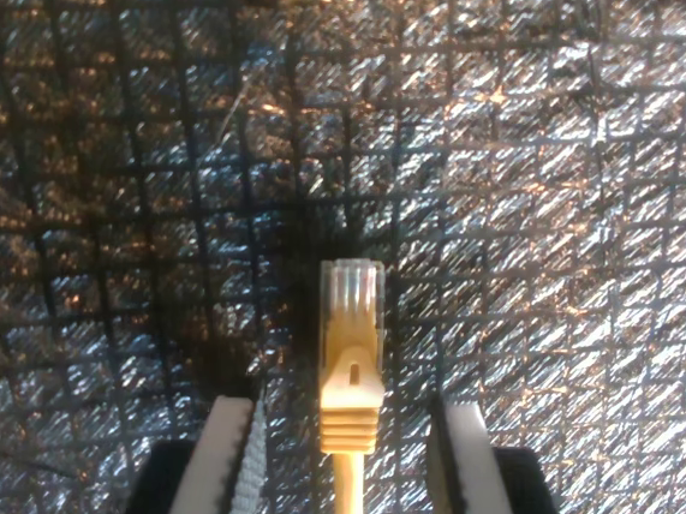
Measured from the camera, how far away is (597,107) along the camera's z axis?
0.13 metres

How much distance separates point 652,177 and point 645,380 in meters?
0.04

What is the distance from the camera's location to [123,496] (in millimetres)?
147

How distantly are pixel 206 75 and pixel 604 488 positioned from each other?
0.12 metres

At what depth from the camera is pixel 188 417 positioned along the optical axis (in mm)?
144

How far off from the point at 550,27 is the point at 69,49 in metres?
0.08

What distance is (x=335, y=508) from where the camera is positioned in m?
0.15

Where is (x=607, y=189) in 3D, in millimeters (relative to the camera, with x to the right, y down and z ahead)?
(50, -13, 140)

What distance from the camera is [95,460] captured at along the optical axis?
0.470ft

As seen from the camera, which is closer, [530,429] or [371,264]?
[371,264]

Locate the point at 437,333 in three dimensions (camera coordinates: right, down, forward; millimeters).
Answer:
(19, 15, 146)

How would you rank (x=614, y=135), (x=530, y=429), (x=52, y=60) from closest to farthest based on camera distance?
(x=52, y=60)
(x=614, y=135)
(x=530, y=429)

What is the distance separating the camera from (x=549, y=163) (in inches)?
5.36

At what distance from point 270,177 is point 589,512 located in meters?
0.11

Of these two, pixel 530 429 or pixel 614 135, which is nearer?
pixel 614 135

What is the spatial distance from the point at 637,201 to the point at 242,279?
0.08 m

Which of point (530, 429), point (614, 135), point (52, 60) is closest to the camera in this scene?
point (52, 60)

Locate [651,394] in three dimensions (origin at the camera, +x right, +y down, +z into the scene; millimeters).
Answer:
(66, 30, 158)

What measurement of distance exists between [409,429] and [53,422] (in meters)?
0.07

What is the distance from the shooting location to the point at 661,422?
0.527 feet

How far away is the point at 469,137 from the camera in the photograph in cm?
13.2

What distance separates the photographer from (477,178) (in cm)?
13.5
